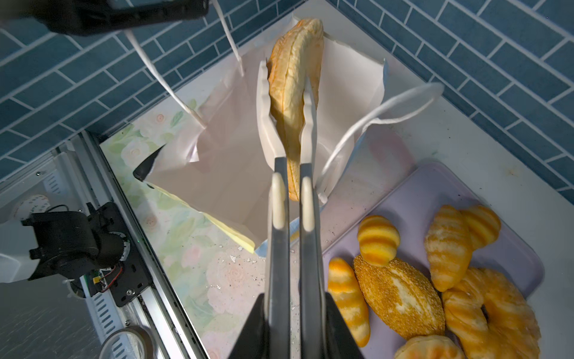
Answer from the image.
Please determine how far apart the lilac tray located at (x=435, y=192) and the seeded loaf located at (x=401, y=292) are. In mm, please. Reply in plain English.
The distance from the lilac tray located at (x=435, y=192) to the seeded loaf located at (x=401, y=292) is 213 mm.
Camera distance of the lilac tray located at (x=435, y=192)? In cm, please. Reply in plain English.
The lilac tray located at (x=435, y=192) lies at roughly 41.8 cm from the camera.
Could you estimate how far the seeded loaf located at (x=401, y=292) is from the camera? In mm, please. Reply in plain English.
The z-distance from the camera to the seeded loaf located at (x=401, y=292) is 322 mm.
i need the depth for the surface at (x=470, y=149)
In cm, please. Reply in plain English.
The surface at (x=470, y=149) has a depth from the camera of 44.5 cm.
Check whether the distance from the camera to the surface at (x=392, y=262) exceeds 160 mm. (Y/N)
Y
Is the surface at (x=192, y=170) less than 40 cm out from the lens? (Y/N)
Y
